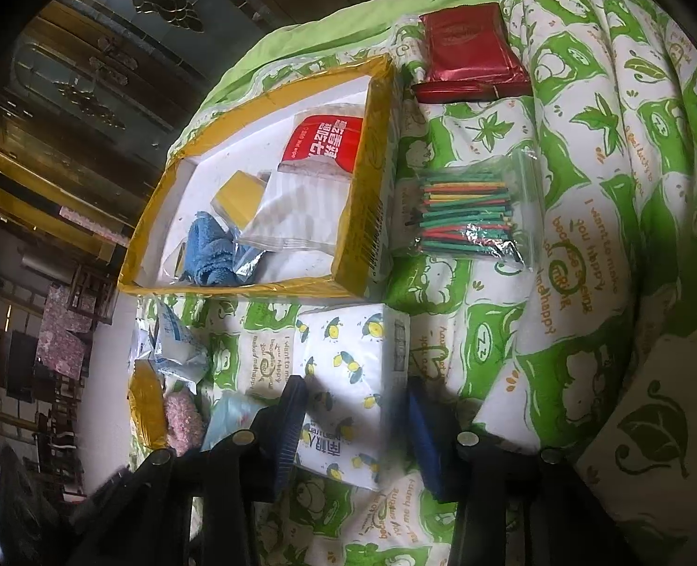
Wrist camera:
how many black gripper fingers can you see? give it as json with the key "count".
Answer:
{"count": 2}
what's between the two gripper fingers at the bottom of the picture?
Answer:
a white pack with a lemon pattern
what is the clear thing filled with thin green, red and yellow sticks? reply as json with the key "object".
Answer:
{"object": "clear plastic bag"}
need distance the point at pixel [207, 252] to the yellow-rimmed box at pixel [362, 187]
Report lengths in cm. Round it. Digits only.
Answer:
11
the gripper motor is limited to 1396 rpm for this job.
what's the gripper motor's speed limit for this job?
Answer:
the gripper motor is limited to 1396 rpm.
